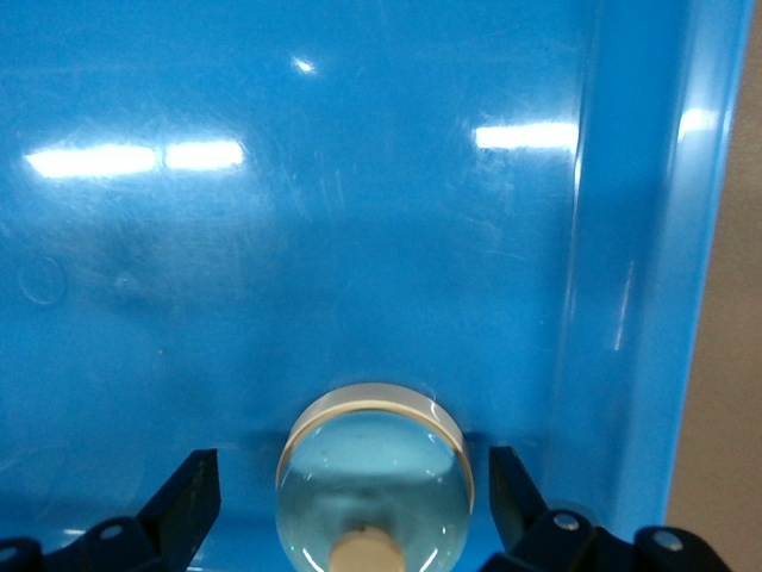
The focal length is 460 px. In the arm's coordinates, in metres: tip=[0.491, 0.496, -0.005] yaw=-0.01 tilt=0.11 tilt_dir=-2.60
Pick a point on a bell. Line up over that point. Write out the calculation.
Bell: pixel (374, 478)
Where the gripper would land: (353, 455)
Gap right in the image ~ 0.012 m
Gap up in the image ~ 0.015 m (as if seen from straight overhead; perspective puts the point's pixel below the landing spot)
Image right, in the arm's axes = (cos(yaw), sin(yaw)) = (cos(-0.01), sin(-0.01)) = (1.000, -0.010)
Image up, in the arm's axes = (-sin(yaw), cos(yaw)) = (0.010, 1.000)
Move = gap right * image right + gap up * image up = 0.012 * (1.000, -0.010) + 0.015 * (0.010, 1.000) = (0.012, 0.015) m
Target = tip + move = (0.491, 0.496) + (0.012, 0.015) = (0.503, 0.511) m
Distance to move = sqrt(0.012**2 + 0.015**2) = 0.019 m
Lined up to begin with (within 0.02 m)? 0.019 < 0.02, so yes
